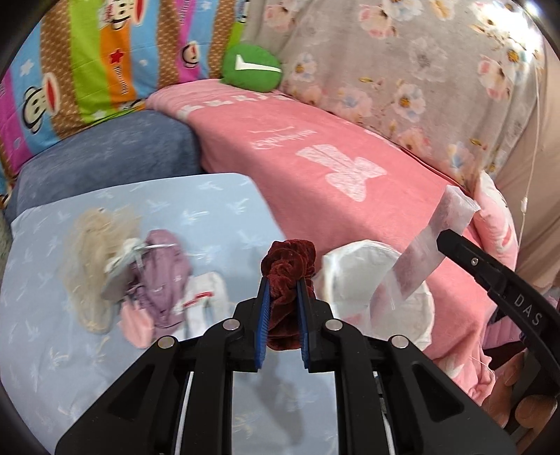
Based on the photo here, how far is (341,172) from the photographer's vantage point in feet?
1.762

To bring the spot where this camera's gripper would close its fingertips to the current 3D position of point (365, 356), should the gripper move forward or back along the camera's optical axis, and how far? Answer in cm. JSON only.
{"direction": "back", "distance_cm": 7.4}

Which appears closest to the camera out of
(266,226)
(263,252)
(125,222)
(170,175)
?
(125,222)

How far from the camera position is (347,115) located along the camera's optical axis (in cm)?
96.0

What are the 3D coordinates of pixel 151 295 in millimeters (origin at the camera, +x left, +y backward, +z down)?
(162, -215, 81)

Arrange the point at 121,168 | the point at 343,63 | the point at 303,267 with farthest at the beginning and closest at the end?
the point at 343,63 > the point at 121,168 > the point at 303,267

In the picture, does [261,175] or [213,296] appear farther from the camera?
[261,175]

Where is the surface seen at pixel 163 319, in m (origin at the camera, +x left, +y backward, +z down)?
(0.140, -0.203, 0.104)

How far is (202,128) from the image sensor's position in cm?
61.4

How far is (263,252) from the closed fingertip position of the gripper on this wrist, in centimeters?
23.2

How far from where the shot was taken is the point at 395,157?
0.748m

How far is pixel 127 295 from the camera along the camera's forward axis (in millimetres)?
221

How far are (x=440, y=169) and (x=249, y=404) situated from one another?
1.085m

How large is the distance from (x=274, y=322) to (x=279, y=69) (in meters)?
1.315

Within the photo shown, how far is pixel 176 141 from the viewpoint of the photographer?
2.068ft

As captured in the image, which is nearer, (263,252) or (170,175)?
(263,252)

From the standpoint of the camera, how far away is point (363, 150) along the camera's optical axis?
697 millimetres

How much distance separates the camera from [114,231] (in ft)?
0.666

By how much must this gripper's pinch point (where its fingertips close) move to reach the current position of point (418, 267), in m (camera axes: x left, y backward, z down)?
(-0.110, -0.019, -0.003)

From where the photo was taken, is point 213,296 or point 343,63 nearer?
point 213,296

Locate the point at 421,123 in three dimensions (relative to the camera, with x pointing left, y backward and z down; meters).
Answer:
(-0.609, -0.728, -0.468)

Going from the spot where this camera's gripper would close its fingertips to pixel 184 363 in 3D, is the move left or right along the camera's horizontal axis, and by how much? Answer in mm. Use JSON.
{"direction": "left", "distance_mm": 35}

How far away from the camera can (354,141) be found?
29.07 inches

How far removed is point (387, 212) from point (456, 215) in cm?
36.8

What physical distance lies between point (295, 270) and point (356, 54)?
1.067 metres

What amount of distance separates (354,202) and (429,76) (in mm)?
747

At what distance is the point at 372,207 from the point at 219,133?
478 mm
